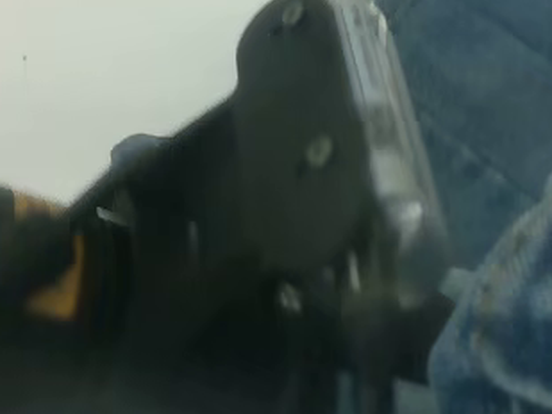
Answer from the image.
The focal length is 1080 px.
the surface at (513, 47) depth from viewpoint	39 cm
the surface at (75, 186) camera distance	52 cm
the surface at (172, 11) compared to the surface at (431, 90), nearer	The surface at (431, 90)
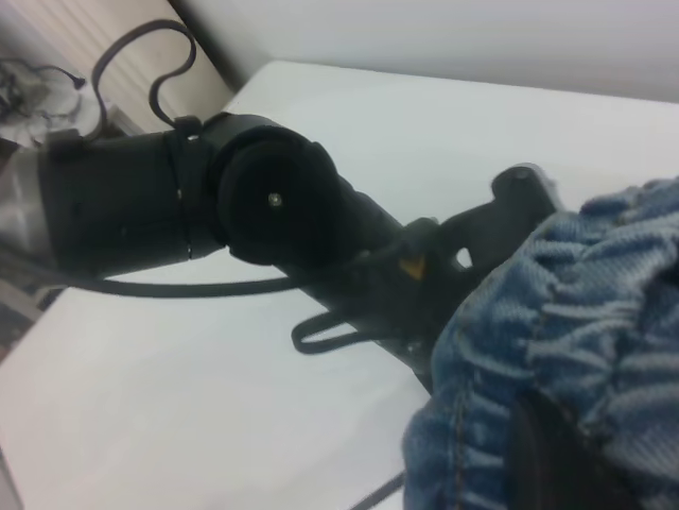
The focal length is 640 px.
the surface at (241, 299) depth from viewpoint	62 cm
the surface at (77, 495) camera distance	59 cm
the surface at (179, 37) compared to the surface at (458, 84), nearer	The surface at (458, 84)
